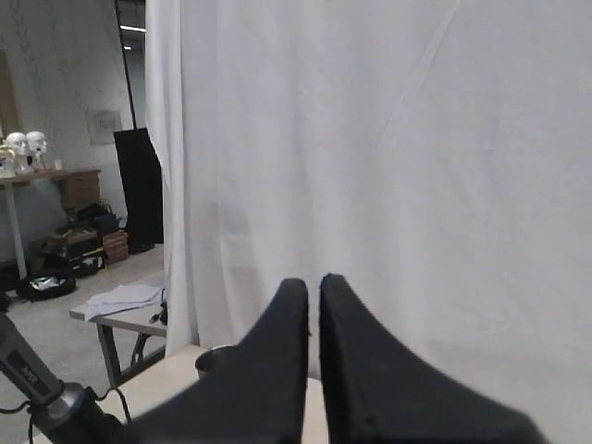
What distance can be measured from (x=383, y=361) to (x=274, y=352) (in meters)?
0.02

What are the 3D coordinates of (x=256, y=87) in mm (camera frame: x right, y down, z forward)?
(-72, -219, 854)

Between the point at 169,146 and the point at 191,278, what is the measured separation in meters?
0.33

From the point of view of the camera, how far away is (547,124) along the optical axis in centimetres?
61.2

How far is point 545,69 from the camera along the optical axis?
598 mm

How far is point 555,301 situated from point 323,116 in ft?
1.49

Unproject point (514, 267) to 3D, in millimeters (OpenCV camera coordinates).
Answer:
(325, 94, 680)

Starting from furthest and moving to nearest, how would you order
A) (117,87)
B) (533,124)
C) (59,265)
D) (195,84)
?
(117,87)
(59,265)
(195,84)
(533,124)

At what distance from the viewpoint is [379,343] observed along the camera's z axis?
0.265 feet

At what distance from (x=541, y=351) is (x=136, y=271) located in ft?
11.36

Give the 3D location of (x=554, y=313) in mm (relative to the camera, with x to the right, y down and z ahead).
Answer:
(374, 157, 665)

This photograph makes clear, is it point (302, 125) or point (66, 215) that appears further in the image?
point (66, 215)

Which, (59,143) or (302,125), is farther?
(59,143)

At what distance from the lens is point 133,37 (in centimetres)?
440.5

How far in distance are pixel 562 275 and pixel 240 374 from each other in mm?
697

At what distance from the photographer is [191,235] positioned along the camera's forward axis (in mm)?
1051

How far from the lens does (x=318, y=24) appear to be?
2.476 feet

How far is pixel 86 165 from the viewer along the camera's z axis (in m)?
4.09

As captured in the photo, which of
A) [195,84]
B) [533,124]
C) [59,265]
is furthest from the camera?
[59,265]

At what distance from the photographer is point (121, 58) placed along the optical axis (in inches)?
168.87

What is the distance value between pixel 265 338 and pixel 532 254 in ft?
2.22

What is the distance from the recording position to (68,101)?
12.958 ft

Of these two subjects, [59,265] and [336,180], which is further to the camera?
[59,265]
